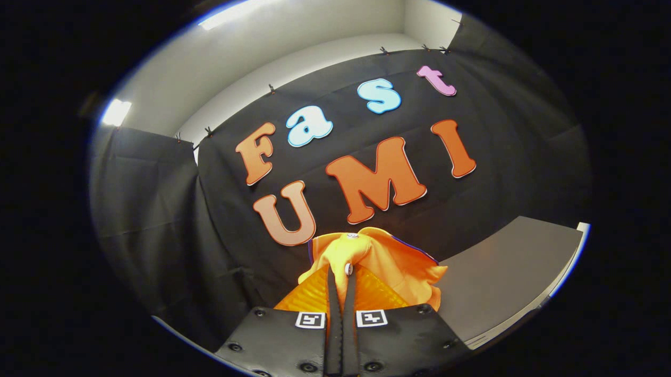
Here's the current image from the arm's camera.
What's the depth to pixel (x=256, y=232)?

~81.8 cm

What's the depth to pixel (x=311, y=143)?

~79.1 cm

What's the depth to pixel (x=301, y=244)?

~76.3 cm

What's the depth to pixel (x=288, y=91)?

~85.2 cm

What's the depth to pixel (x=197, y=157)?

~98.0 cm

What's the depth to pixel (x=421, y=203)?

~67.6 cm

